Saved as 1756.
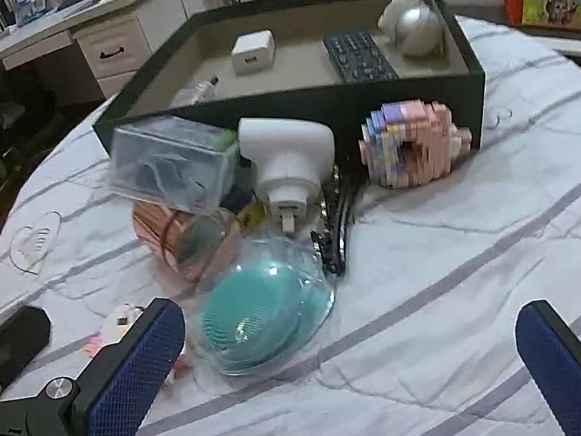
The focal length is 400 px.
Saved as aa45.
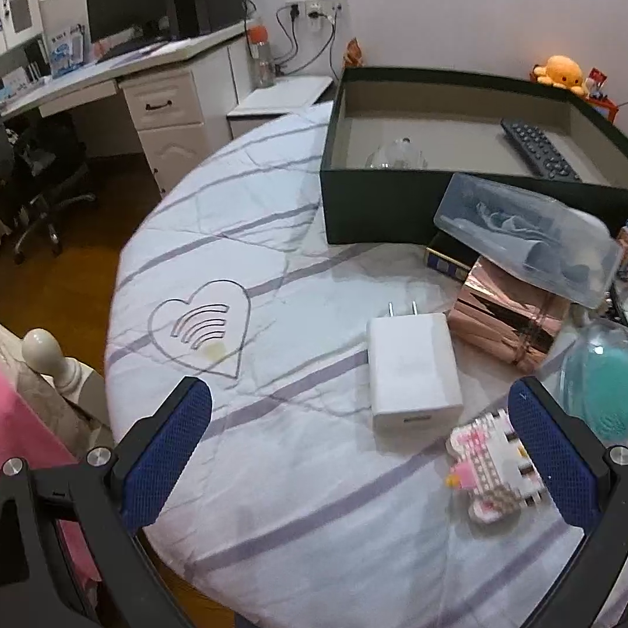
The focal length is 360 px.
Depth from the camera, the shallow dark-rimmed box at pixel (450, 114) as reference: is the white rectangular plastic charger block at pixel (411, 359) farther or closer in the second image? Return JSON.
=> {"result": "closer"}
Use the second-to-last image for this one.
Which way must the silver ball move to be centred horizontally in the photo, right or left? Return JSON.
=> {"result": "left"}
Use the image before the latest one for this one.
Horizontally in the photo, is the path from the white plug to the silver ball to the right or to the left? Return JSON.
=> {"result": "right"}
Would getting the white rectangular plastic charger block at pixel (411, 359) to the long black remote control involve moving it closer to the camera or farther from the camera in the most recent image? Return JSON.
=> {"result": "farther"}
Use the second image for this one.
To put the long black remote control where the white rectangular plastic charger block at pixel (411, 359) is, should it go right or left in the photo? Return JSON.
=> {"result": "left"}
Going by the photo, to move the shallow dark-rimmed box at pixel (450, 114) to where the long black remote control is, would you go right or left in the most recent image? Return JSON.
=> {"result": "right"}
